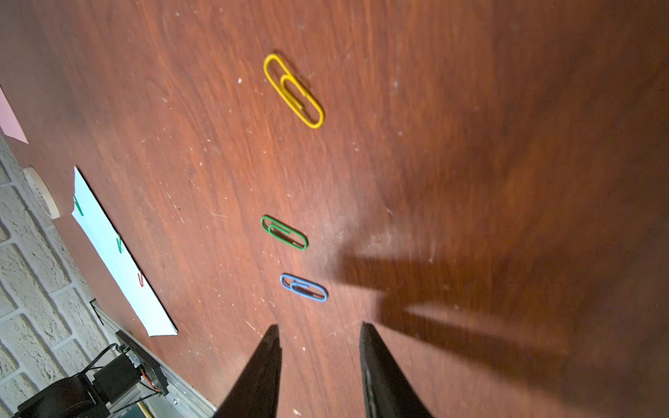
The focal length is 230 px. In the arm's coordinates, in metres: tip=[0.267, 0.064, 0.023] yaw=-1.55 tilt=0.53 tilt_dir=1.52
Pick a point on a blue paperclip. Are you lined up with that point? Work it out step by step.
Blue paperclip: pixel (300, 285)
Spot straight below the gripper: (342, 309)
Offset right in the picture ~ -0.023 m
Offset up in the picture ~ 0.003 m
Picture right, in the arm's axes = (cos(yaw), sin(yaw)) = (cos(-1.55), sin(-1.55)) = (0.021, -1.000)
Picture up, in the arm's axes = (-sin(yaw), cos(yaw)) = (1.000, 0.021)
Move = offset right * picture right + offset up * picture up = -0.023 * (0.021, -1.000) + 0.003 * (1.000, 0.021) = (0.003, 0.023) m
Goal = tip + move = (0.267, 0.064) + (0.003, 0.023) = (0.270, 0.087) m
Distance to move = sqrt(0.003**2 + 0.023**2) = 0.023 m
Lined up (within 0.02 m)? 0.023 >= 0.02, so no
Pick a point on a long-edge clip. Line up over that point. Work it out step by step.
Long-edge clip: pixel (296, 105)
Spot straight below the gripper: (342, 309)
Offset right in the picture ~ -0.021 m
Offset up in the picture ~ 0.080 m
Picture right, in the arm's axes = (cos(yaw), sin(yaw)) = (cos(-1.55), sin(-1.55)) = (0.021, -1.000)
Picture up, in the arm's axes = (-sin(yaw), cos(yaw)) = (1.000, 0.021)
Move = offset right * picture right + offset up * picture up = -0.021 * (0.021, -1.000) + 0.080 * (1.000, 0.021) = (0.080, 0.023) m
Goal = tip + move = (0.267, 0.064) + (0.080, 0.023) = (0.347, 0.087) m
Distance to move = sqrt(0.080**2 + 0.023**2) = 0.083 m
Lined up already (within 0.02 m)? 0.083 >= 0.02, so no
